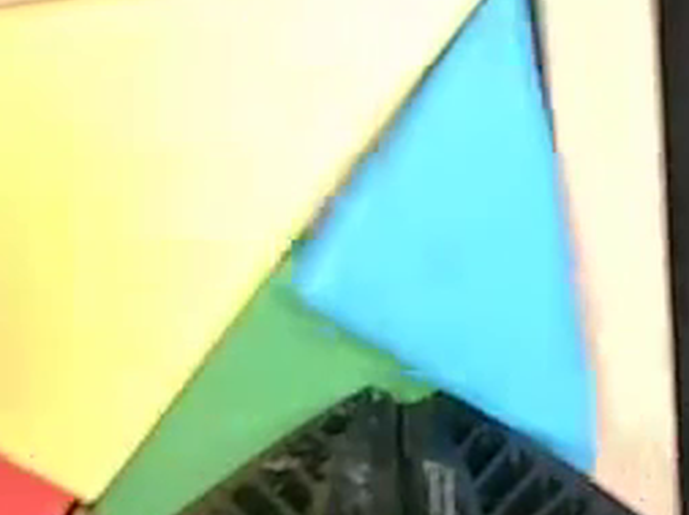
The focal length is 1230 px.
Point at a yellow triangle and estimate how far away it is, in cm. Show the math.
Position in the image: (14, 213)
Edges: (61, 5), (126, 455)
Size in the image = sqrt((126 - 61)^2 + (455 - 5)^2) = 455 px
Physical size ≈ 4.5 cm
Distance = focal length * physical size / size in the image = 1230 * 4.5 / 455 = 12.2 cm
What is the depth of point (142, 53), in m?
0.108
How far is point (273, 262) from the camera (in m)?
0.118
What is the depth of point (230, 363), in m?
0.122
